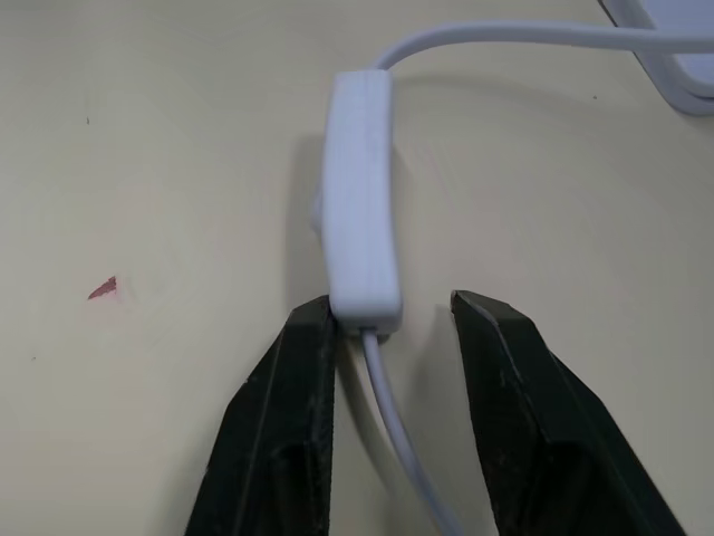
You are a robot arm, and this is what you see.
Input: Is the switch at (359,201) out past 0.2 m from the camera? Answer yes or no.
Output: No.
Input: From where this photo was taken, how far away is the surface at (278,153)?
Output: 0.124 m.
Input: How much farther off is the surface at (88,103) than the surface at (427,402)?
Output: 0.026 m.
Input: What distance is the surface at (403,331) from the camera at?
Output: 0.106 m.
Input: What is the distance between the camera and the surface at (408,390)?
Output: 0.100 m.
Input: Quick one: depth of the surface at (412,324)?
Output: 0.107 m.
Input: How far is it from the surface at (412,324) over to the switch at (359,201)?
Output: 0.034 m.
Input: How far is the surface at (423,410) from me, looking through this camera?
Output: 0.098 m.
